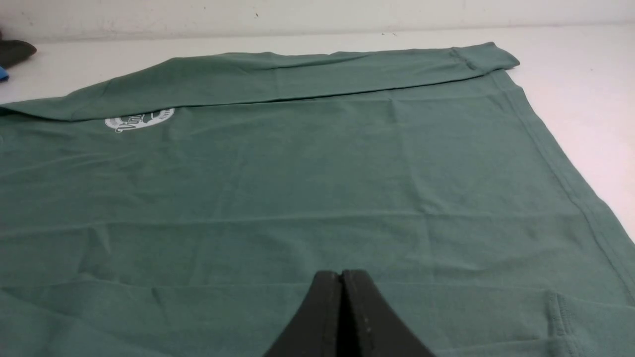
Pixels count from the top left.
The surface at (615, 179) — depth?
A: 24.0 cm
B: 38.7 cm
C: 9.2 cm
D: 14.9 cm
B: 38.7 cm
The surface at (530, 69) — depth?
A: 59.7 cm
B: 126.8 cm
A: 59.7 cm
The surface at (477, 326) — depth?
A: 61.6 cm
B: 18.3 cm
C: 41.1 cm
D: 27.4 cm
D: 27.4 cm
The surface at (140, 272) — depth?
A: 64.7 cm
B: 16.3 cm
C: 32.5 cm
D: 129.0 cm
C: 32.5 cm
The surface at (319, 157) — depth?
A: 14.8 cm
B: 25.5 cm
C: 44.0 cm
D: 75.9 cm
C: 44.0 cm
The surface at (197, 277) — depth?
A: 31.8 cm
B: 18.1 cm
A: 31.8 cm
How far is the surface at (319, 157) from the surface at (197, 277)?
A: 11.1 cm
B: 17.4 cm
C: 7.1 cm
B: 17.4 cm
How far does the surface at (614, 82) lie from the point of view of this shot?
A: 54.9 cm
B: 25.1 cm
A: 54.9 cm
